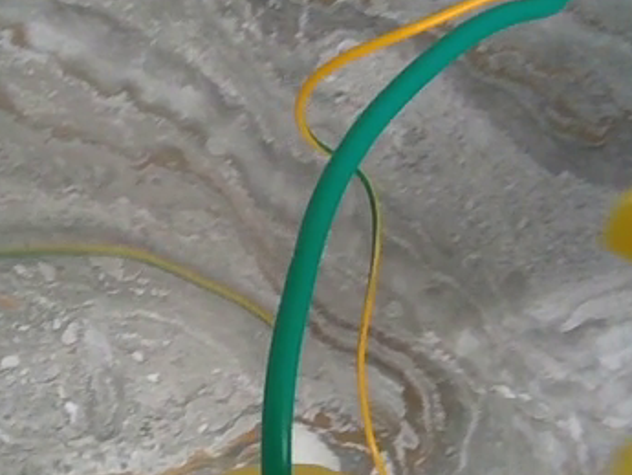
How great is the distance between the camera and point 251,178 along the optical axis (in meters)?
0.209

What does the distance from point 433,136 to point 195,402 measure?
118 mm

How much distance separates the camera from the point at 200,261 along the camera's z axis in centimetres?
19.8

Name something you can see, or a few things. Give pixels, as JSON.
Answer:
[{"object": "green cable", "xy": [303, 292]}]

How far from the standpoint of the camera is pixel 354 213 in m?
0.224

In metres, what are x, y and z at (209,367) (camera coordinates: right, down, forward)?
(-0.029, 0.035, 0.193)

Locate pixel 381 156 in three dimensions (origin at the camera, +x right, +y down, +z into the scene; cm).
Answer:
(2.1, -2.6, 23.2)

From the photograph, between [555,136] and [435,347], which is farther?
[555,136]

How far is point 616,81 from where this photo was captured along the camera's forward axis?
292 millimetres

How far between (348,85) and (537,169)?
8.0 cm

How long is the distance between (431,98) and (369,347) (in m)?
0.088

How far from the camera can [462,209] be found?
0.244 metres

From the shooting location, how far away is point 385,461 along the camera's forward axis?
0.699 feet

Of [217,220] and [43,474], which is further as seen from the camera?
[217,220]

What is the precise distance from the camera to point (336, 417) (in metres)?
0.208

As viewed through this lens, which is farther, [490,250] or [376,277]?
[490,250]

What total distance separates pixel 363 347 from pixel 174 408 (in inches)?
2.36

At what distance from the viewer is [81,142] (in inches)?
7.40
